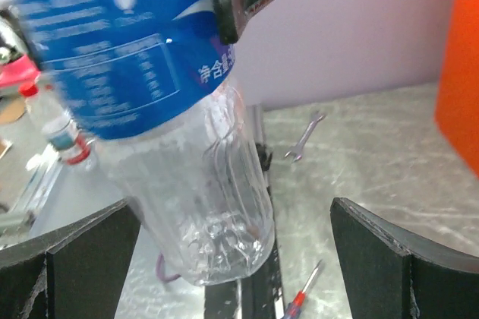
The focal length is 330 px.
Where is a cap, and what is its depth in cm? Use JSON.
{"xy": [29, 90], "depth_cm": 64.4}
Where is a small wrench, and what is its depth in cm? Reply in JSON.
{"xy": [317, 115], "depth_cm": 77.1}
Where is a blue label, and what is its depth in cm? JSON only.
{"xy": [137, 58], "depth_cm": 9.0}
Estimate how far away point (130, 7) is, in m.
0.086
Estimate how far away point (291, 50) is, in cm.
73.5
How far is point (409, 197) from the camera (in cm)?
56.8
